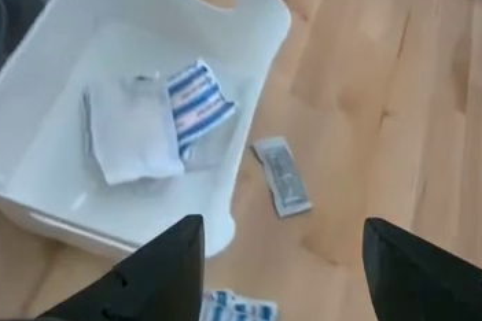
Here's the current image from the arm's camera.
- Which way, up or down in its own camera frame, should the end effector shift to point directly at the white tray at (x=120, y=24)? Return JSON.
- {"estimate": "up"}
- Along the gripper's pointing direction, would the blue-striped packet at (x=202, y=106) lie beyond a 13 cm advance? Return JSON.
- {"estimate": true}
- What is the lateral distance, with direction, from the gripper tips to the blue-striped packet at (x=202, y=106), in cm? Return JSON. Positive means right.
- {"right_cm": -4}
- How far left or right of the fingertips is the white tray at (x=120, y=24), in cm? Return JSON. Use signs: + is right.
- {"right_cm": -11}
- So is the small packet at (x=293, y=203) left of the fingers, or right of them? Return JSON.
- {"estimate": "right"}
